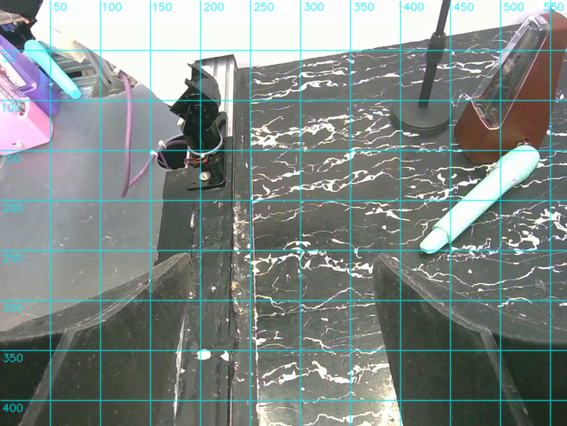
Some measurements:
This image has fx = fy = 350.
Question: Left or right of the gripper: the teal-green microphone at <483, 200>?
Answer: Right

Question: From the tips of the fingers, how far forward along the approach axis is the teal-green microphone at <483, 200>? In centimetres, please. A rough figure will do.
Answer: 25 centimetres

